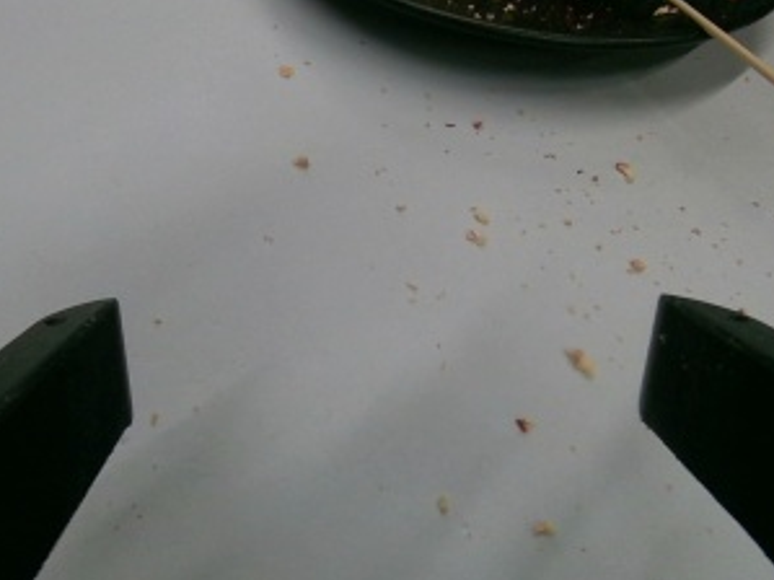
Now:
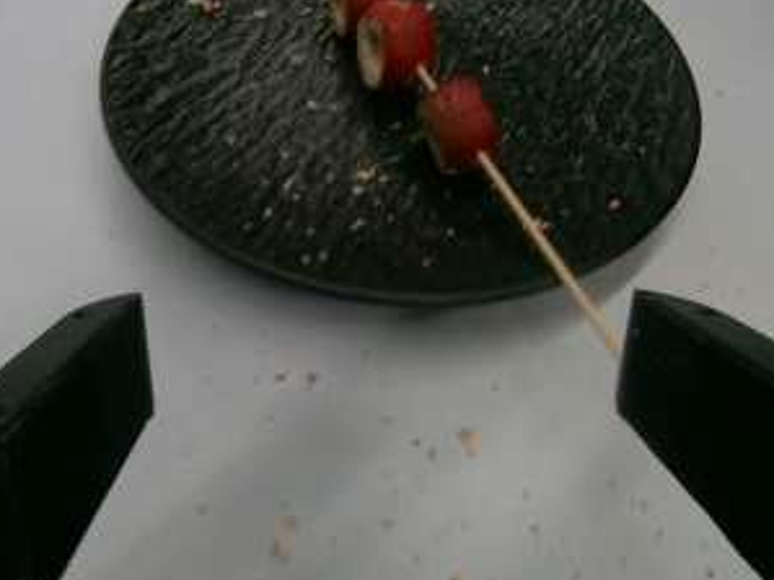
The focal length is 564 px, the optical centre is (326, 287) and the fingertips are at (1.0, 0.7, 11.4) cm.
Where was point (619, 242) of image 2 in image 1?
[746, 15]
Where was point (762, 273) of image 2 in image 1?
out of view
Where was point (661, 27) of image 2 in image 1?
out of view
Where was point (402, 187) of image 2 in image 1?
out of view
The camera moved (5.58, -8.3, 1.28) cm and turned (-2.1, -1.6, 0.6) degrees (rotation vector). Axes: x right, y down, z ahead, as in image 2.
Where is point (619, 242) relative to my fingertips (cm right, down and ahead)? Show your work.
Same point in image 1: (746, 15)
Lens distortion: small
Corrected for the turn = (746, 15) rotated by (2.1, 1.6, -0.6) degrees = (776, -22)
Disparity in y = -22 − 242 = -264 px
Pixels from centre = -22 − 287 = -309 px
Depth = (focal length × move down − pixels from centre × move ahead) / disparity = (564 × (-8.3) − (-309) × 1.28) / (-264) = (-4681.2 − (-395.52)) / (-264) = -4285.68 / (-264) = 16.2 cm
Right of the camera = (x − centre x) × depth / focal length = (619 − 326) × 16.2 / 564 = 8.4 cm
Down from the camera = (y − centre y) × depth / focal length = (242 − 287) × 16.2 / 564 = -1.3 cm
From the fingertips = (right, down, depth) − fingertips = (8.4, -1.3, 16.2) − (1.0, 0.7, 11.4) = (7.4, -2.0, 4.8) cm
Is that point where the fingertips would close? no
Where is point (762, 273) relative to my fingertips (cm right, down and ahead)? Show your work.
Same point in image 1: out of view, so can't triangulate
Estimated depth ≈ 18.2 cm
Right of the camera = (x − centre x) × depth / focal length = (762 − 326) × 18.2 / 564 = 14.1 cm
Down from the camera = (y − centre y) × depth / focal length = (273 − 287) × 18.2 / 564 = -0.5 cm
From the fingertips = (right, down, depth) − fingertips = (14.1, -0.5, 18.2) − (1.0, 0.7, 11.4) = (13.1, -1.2, 6.8) cm
Is that point where the fingertips would close? no
